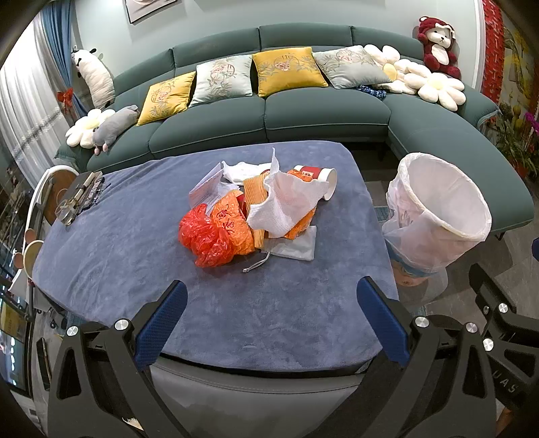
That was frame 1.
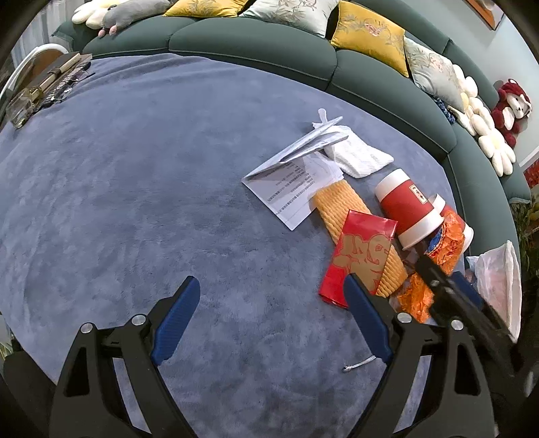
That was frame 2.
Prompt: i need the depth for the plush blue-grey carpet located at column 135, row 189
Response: 18.7 cm

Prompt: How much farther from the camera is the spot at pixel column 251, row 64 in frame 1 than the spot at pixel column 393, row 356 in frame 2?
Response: 110.3 cm

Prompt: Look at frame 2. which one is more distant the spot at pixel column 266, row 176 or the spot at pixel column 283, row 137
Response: the spot at pixel column 283, row 137

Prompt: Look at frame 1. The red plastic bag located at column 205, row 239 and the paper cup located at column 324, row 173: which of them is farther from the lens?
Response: the paper cup

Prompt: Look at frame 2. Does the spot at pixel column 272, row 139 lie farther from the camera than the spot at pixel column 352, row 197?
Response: yes

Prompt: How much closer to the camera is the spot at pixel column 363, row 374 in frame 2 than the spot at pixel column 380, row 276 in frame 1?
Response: 15.7 cm

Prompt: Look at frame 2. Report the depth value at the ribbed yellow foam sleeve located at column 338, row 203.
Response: 21.4 cm

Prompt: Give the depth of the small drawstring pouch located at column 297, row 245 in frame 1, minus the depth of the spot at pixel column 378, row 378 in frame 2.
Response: 21.7 cm

